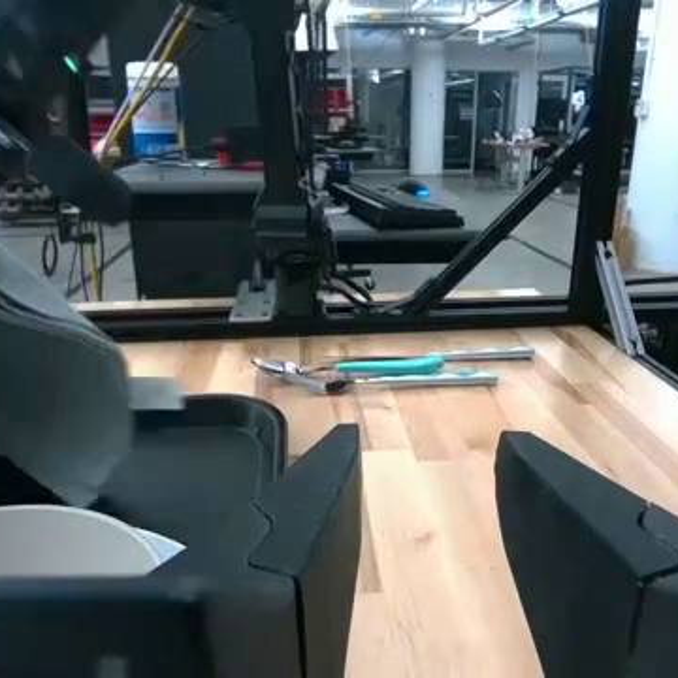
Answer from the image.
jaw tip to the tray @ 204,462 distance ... 38.0 cm
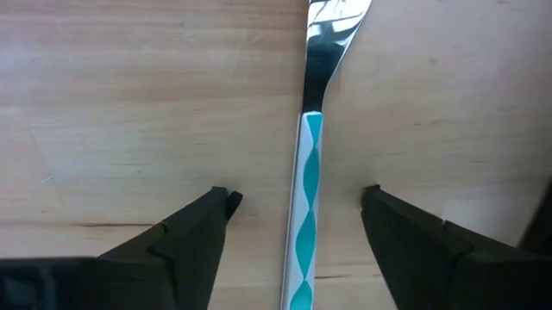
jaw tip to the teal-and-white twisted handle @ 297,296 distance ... 4.9 cm
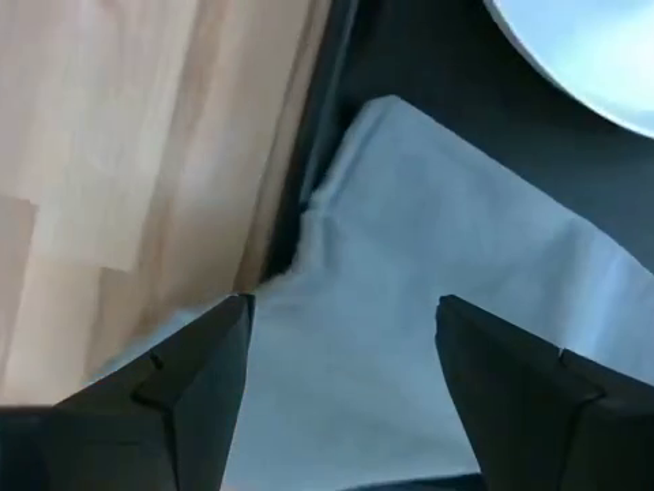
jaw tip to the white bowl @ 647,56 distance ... 20.5 cm
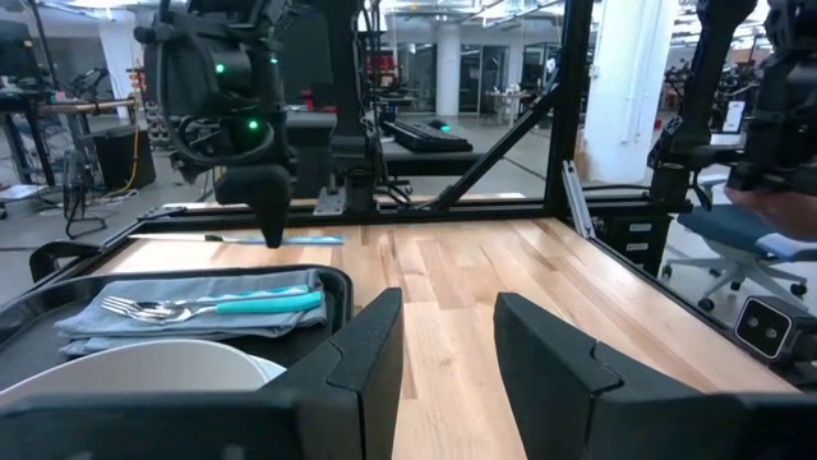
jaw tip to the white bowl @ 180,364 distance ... 24.9 cm
